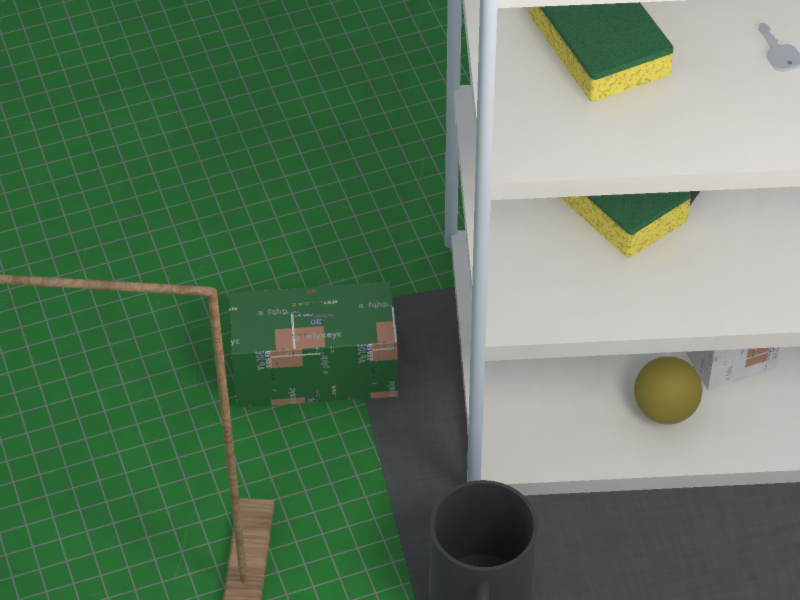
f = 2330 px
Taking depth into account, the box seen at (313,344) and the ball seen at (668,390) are 30 cm apart.
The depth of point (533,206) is 186 cm.
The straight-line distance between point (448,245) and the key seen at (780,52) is 48 cm.
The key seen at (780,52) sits 170 cm from the camera.
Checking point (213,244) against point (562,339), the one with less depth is point (562,339).
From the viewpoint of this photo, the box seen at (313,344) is 194 cm away.
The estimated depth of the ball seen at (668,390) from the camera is 191 cm.
